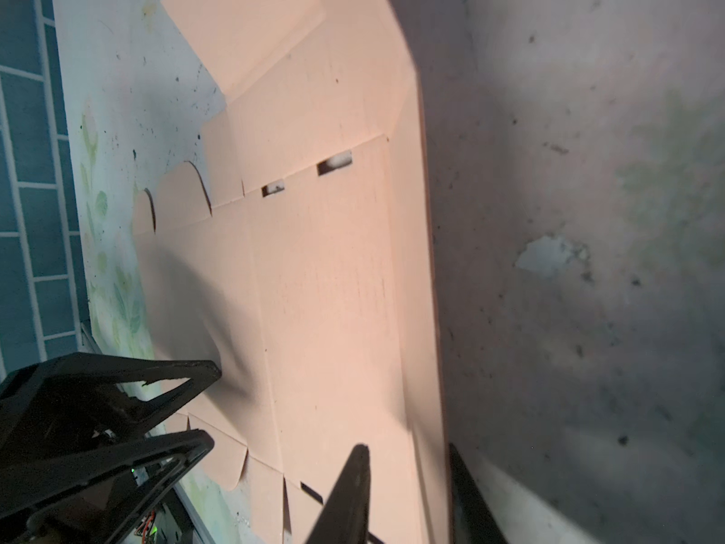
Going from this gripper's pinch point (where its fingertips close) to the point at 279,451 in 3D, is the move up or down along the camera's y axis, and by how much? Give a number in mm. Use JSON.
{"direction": "down", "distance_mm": 40}

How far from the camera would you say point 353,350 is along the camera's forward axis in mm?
122

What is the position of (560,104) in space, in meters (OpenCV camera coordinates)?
(0.050, -0.039, 0.073)

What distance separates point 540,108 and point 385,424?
0.110 m

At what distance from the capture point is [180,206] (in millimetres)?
229

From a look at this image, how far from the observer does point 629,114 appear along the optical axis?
6.4cm

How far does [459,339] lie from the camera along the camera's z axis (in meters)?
0.097

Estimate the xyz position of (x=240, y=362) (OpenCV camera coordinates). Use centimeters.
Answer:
(-7.2, 5.2, 19.4)

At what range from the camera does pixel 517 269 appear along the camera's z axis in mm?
83

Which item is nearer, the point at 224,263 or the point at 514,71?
the point at 514,71

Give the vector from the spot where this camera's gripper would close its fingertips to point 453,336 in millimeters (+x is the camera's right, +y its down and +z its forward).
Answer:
(20, -34, 7)

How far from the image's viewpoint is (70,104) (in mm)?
406

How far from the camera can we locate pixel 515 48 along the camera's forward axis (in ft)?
0.256

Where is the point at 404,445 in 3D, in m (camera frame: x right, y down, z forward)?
(0.017, 0.062, 0.113)

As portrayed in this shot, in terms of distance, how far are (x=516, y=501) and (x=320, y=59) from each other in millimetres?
154

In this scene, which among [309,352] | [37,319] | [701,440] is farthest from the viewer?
[37,319]

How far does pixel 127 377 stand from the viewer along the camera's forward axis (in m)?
0.198

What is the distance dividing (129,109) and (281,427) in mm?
270

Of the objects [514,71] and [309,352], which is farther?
[309,352]

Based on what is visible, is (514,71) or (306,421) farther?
(306,421)

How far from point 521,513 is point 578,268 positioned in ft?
0.245

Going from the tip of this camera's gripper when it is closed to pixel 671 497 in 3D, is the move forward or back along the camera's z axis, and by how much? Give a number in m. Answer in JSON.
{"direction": "back", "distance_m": 0.028}

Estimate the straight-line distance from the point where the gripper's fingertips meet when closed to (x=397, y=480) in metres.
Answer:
0.035

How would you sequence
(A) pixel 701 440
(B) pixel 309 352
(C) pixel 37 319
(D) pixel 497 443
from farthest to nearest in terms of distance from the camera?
(C) pixel 37 319
(B) pixel 309 352
(D) pixel 497 443
(A) pixel 701 440

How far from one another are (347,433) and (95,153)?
1.309 ft

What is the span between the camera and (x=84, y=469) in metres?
0.151
